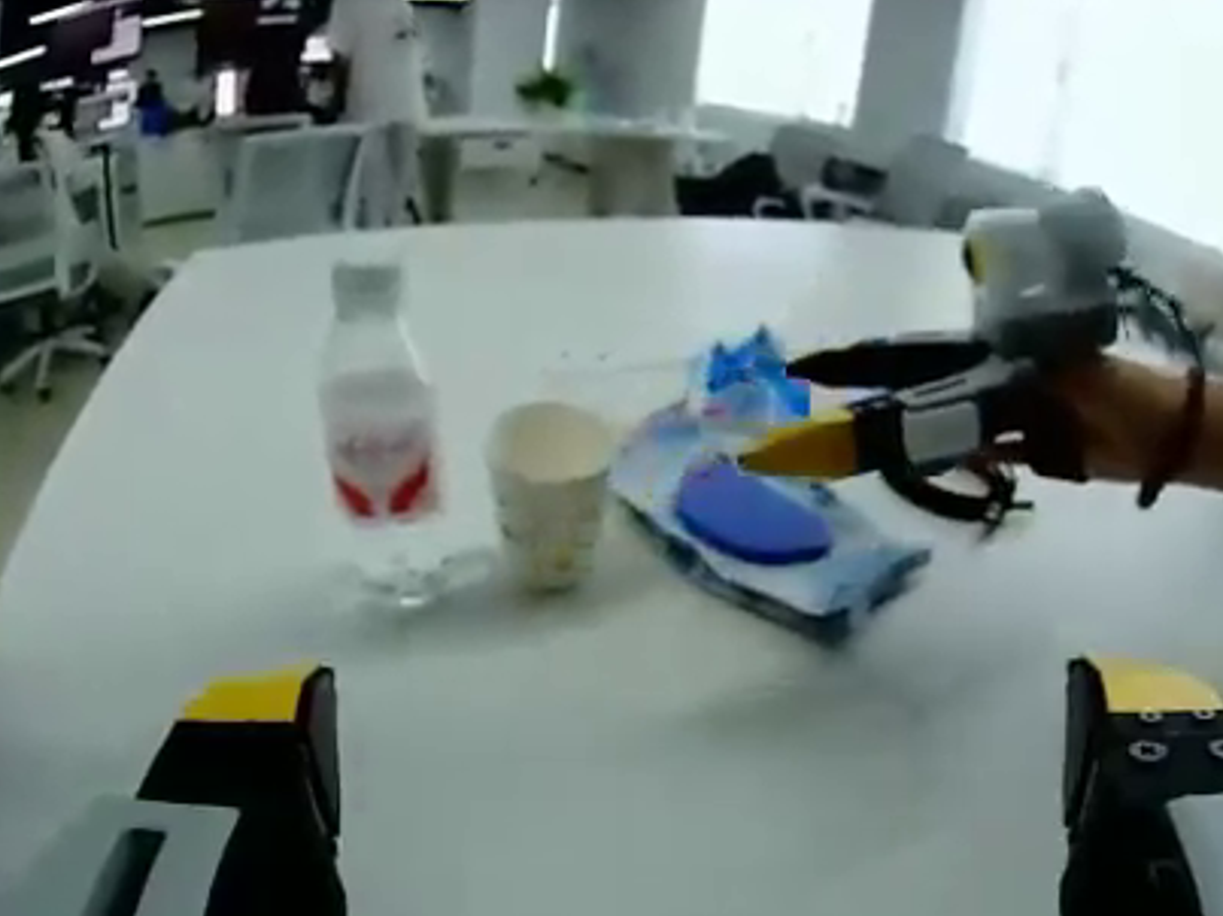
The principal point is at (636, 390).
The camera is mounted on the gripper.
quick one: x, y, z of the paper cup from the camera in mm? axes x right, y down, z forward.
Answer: (-56, 45, 291)
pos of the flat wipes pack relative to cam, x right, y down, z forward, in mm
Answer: (53, 78, 382)
